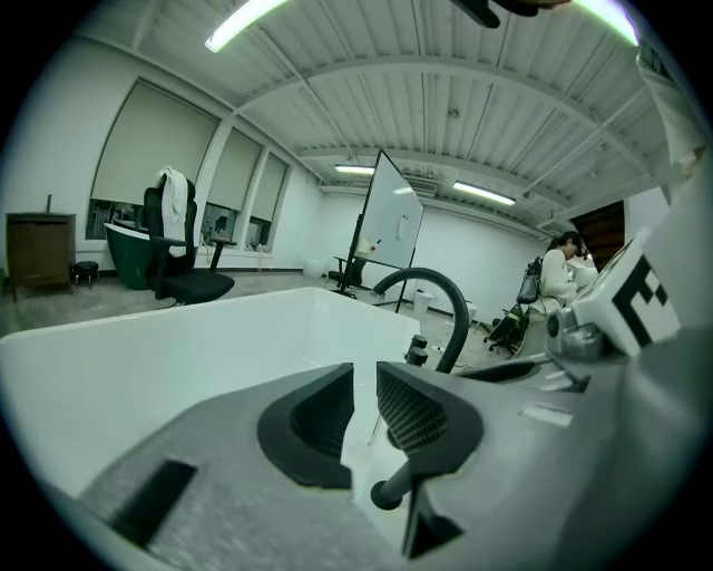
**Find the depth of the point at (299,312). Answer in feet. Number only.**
3.2

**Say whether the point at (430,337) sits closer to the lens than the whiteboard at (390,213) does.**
no

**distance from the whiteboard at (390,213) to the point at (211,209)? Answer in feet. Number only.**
10.9

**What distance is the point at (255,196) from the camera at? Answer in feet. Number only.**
9.8

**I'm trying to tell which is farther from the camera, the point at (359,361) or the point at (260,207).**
point at (260,207)

